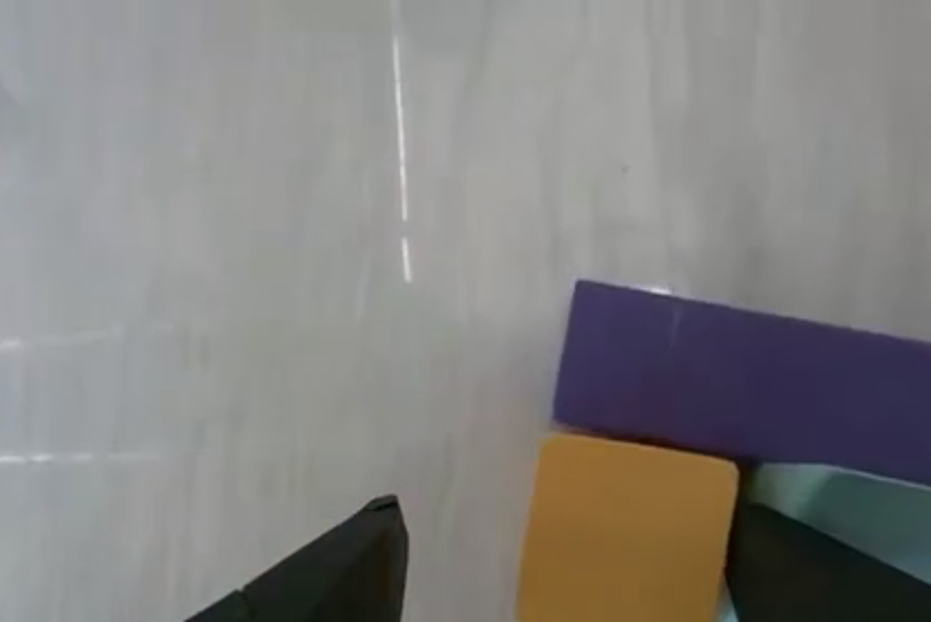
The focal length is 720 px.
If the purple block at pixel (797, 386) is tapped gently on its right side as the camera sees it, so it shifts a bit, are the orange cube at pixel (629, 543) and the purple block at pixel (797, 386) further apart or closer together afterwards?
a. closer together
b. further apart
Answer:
a. closer together
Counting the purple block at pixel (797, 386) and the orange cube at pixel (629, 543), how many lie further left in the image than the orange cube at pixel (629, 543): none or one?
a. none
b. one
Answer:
a. none
